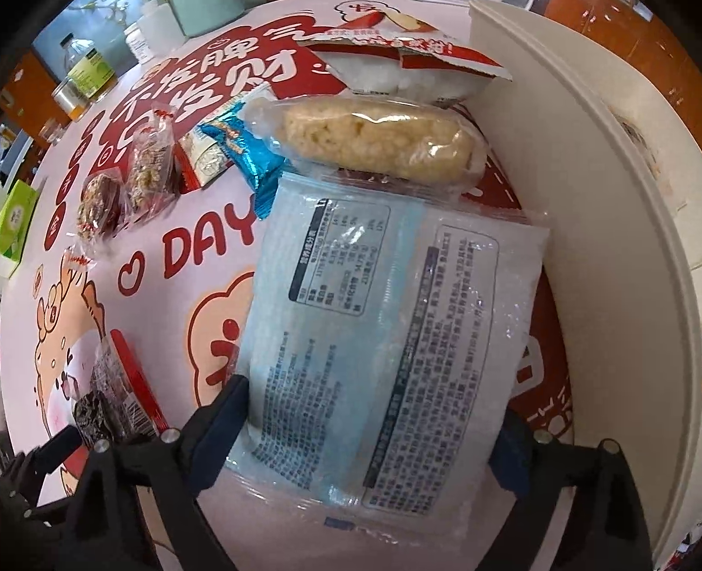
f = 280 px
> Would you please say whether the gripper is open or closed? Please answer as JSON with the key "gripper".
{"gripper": "open"}
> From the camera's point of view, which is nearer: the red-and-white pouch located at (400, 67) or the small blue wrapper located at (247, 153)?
red-and-white pouch
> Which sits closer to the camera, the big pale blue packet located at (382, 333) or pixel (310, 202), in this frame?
big pale blue packet located at (382, 333)
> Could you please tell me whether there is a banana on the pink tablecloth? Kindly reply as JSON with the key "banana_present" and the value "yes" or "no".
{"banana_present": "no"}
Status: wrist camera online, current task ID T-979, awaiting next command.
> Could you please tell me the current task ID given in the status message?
The current task ID is T-979.
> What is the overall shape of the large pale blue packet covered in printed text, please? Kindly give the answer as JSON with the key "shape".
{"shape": "rectangular"}
